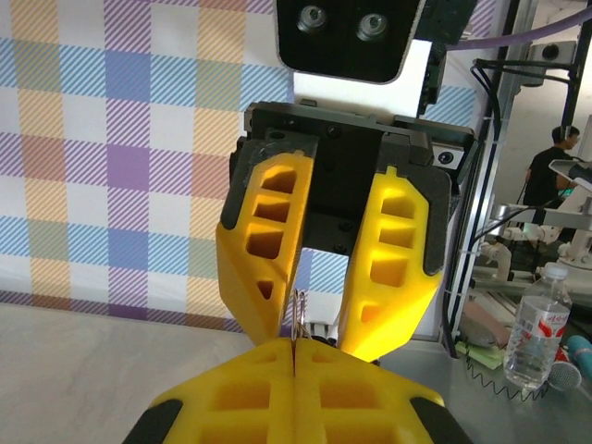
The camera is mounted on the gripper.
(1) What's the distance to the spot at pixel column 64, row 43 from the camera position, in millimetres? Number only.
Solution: 687
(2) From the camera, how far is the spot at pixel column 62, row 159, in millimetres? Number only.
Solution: 742
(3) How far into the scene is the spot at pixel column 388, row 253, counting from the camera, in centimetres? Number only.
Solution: 11.1
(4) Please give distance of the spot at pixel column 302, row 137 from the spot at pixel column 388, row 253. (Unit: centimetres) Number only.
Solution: 5.9
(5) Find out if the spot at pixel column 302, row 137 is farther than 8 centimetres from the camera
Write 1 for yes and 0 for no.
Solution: 1
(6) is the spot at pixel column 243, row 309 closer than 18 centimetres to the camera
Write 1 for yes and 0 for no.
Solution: 1
